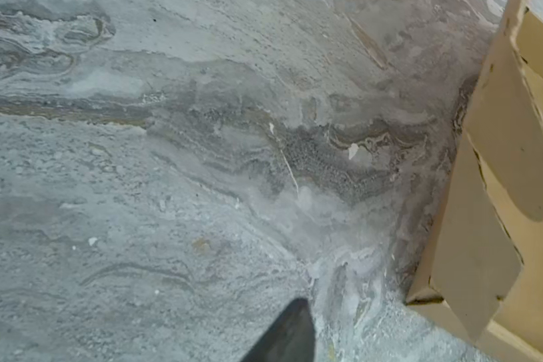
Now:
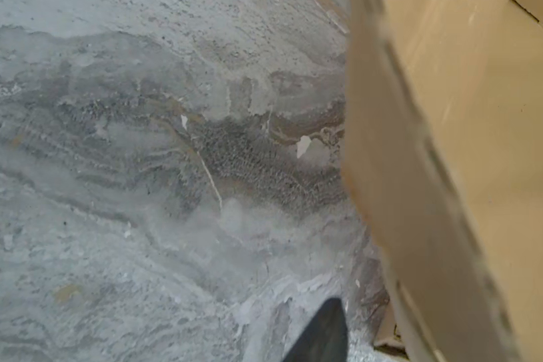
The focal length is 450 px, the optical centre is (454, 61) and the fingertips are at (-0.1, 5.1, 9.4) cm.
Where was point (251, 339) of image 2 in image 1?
[320, 289]
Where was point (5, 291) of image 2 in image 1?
[161, 239]
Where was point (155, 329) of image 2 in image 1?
[256, 275]
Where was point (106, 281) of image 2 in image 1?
[224, 238]
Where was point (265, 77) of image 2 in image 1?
[325, 97]
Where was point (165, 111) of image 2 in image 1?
[259, 119]
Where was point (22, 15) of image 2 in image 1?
[164, 45]
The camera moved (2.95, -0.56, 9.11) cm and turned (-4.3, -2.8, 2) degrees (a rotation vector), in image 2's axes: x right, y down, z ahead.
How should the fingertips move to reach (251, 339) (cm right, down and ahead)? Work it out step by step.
In image 1: (320, 289)
Lens distortion: small
With the camera's turn undone = (320, 289) rotated by (4.3, 2.8, -2) degrees = (355, 249)
Shift in x = 355 - 251 = 104 px
Pixels from centre = 355 - 454 = -99 px
Depth = (focal length · move right - pixels from centre · move ahead) / shift = (450 · 2.95 - (-99) · 9.11) / 104 = (1327.5 - (-901.89)) / 104 = 2229.39 / 104 = 21.4 cm
Right of the camera ≈ -9.6 cm
Down from the camera ≈ 12.3 cm
From the fingertips = (right, down, depth) - fingertips = (-9.6, 12.3, 21.4) - (-0.1, 5.1, 9.4) = (-9.5, 7.2, 12.0) cm
Between the fingers? no
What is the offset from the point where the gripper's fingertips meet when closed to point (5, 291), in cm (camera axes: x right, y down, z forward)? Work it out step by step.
In image 1: (161, 239)
Lens distortion: small
With the camera's turn undone = (161, 239) rotated by (4.3, 2.8, -2) degrees = (204, 206)
Shift in x = 204 - 5 = 199 px
Pixels from centre = 204 - 454 = -250 px
Depth = (focal length · move right - pixels from centre · move ahead) / shift = (450 · 2.95 - (-250) · 9.11) / 199 = (1327.5 - (-2277.5)) / 199 = 3605 / 199 = 18.1 cm
Right of the camera ≈ -18.2 cm
Down from the camera ≈ 8.7 cm
From the fingertips = (right, down, depth) - fingertips = (-18.2, 8.7, 18.1) - (-0.1, 5.1, 9.4) = (-18.1, 3.6, 8.7) cm
Between the fingers? no
